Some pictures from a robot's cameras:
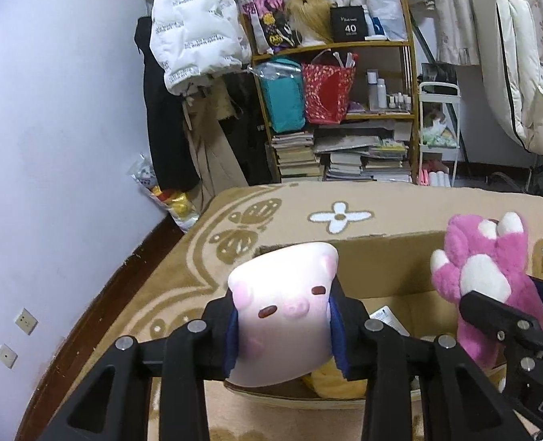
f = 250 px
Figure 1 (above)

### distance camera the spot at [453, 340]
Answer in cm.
5.7 centimeters

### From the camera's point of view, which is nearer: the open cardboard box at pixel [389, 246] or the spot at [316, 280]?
the spot at [316, 280]

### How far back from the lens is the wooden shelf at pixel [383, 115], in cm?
91.9 centimeters

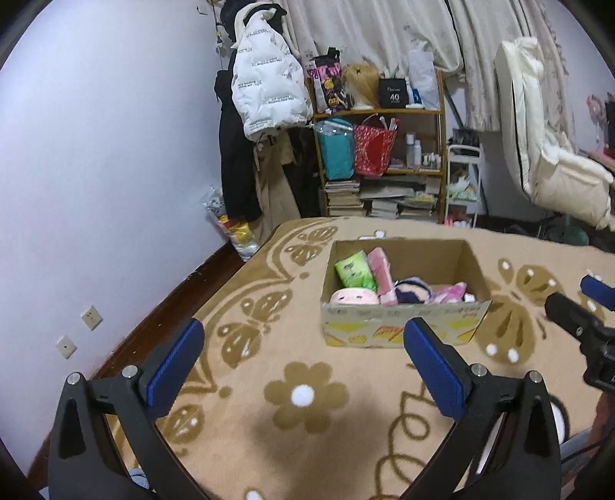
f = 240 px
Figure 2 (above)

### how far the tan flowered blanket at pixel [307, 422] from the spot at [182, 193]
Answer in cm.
122.3 centimeters

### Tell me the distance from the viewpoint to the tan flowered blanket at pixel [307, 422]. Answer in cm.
25.5 centimeters

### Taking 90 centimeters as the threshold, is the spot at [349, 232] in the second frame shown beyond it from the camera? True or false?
false

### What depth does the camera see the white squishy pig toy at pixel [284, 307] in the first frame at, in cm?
8.4 centimeters

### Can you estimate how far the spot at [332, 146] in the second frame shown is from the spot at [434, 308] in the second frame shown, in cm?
103.9 centimeters

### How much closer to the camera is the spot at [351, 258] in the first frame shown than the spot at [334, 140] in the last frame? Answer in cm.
84.4 centimeters

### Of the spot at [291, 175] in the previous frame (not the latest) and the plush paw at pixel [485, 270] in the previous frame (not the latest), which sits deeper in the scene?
the spot at [291, 175] in the previous frame (not the latest)

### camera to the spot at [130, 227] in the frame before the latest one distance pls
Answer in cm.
109.3 centimeters

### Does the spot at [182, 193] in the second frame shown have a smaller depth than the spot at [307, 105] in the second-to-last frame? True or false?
false

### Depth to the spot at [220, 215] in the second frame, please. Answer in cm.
124.0 centimeters

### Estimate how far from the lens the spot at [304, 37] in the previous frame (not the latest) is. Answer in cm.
85.6 centimeters

